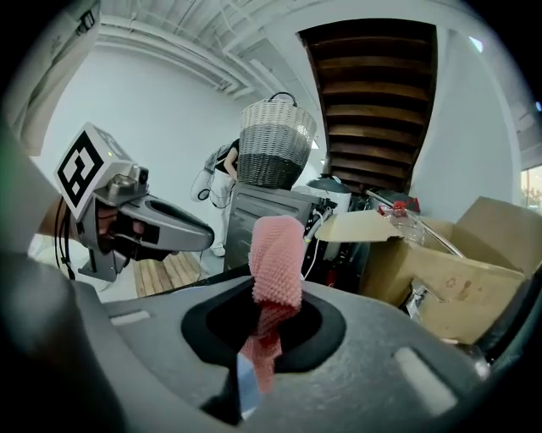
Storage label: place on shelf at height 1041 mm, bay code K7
Work out how far the spot at (291,239) is from the camera's viewpoint. In inches, please.

~3.7 in

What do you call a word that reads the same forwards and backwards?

A palindrome

Tell me the distance between the camera and the spot at (246,148). In inches, please.

~22.5 in

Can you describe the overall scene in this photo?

A wide-angle view shows a white-walled room with a gripper in the foreground holding something pink and textured. Another gripper with a black-and-white marker cube is on the left, and a two-toned basket sits on a grey container in the middle. An open cardboard box is on the right, and the underside of some wooden stairs or slats shows above.

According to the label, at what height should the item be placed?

The item should be placed at a height of 1041 mm.

I want to know how far the point near (275,258) is from the camera. In inches, please.

~3.3 in

Give the 3D distance separating the spot at (291,239) and the spot at (361,215). In inches, please.

~24.4 in

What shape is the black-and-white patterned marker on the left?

A cube

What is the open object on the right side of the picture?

It is an open cardboard box with some items inside.

